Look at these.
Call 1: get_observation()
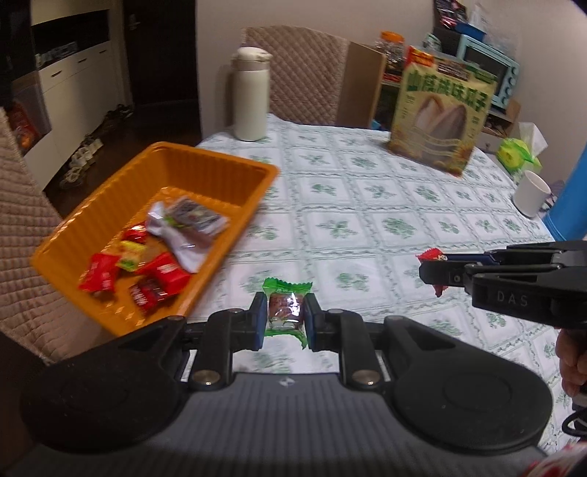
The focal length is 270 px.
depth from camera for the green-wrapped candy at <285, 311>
The depth of the green-wrapped candy at <285, 311> is 13.7 cm.

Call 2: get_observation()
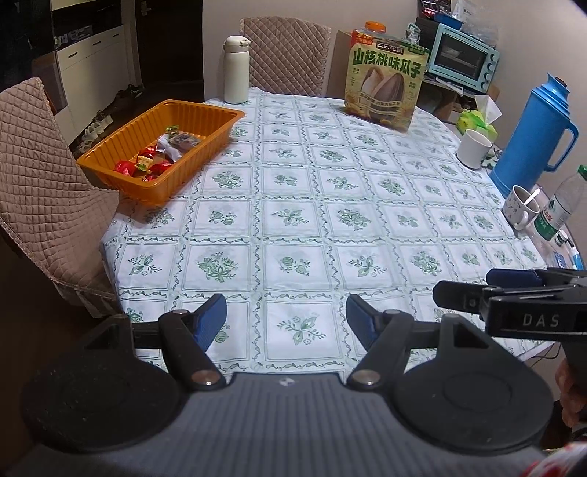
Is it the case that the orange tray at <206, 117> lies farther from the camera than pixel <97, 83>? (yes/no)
No.

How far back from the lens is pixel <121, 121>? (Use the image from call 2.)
Looking through the camera, pixel <121, 121> is about 207.3 cm away.

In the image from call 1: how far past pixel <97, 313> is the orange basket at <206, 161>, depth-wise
Along the optical axis, the orange basket at <206, 161> is offset behind pixel <97, 313> by 18.5 cm.

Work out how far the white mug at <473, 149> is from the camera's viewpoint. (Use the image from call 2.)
From where the picture was taken, the white mug at <473, 149> is about 55.2 cm away.

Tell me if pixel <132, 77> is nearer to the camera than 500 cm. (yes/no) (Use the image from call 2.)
Yes.

